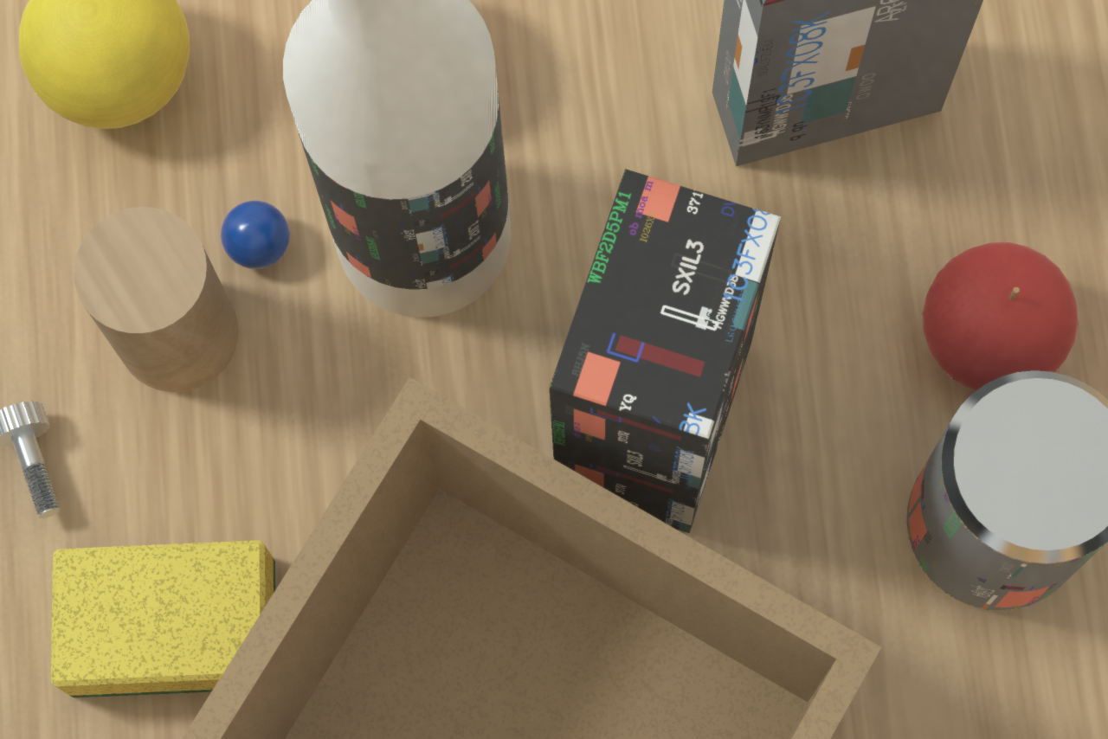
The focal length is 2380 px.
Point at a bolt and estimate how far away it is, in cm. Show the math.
Position in the image: (28, 451)
Opposite edges: (20, 403), (33, 504)
Size in pixels = √((33 − 20)² + (504 − 403)²) = 102 px
Real size ≈ 4.2 cm
Depth = focal length × real size ÷ size in pixels = 2380 × 4.2 ÷ 102 = 98.0 cm
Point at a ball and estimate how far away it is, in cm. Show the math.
Position in the image: (104, 57)
Opposite edges: (22, 64), (186, 64)
Size in pixels = 186 − 22 = 164 px
Real size ≈ 6.8 cm
Depth = focal length × real size ÷ size in pixels = 2380 × 6.8 ÷ 164 = 98.7 cm
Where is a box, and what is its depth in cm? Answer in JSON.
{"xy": [660, 343], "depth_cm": 84.4}
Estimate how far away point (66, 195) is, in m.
1.04
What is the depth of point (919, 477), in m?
0.97
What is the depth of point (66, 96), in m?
1.00
